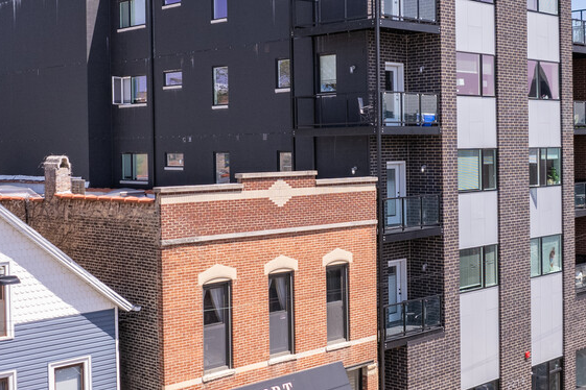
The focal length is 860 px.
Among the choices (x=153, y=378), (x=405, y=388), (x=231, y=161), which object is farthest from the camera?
(x=231, y=161)

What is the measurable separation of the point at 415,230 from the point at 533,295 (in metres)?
7.20

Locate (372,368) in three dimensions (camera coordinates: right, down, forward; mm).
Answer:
(2398, 5224, 25812)

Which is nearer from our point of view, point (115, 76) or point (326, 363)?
point (326, 363)

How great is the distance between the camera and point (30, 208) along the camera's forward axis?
26330 mm

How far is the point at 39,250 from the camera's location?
20409mm

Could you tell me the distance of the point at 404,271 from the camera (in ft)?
93.1

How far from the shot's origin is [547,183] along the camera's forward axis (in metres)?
32.1

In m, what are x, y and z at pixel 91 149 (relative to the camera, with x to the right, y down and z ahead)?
(-8.57, -1.95, 36.90)

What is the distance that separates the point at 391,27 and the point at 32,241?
39.7 feet

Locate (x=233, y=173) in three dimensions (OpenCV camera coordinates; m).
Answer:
(-2.17, -0.79, 31.59)

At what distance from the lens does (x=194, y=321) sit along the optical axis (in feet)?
71.4

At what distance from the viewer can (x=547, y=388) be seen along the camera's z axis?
106 feet

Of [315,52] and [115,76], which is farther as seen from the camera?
[115,76]

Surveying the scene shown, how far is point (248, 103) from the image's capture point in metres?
30.6

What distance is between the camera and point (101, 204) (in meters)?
23.3

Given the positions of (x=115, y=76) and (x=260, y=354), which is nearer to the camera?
(x=260, y=354)

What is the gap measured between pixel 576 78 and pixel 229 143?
1565 centimetres

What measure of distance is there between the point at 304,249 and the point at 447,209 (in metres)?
5.85

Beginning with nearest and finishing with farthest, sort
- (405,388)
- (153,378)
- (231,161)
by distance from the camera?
(153,378) → (405,388) → (231,161)

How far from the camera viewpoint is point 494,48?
29.3 meters

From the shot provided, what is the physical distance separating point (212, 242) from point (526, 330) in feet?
46.5

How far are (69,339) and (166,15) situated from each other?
16.7 metres
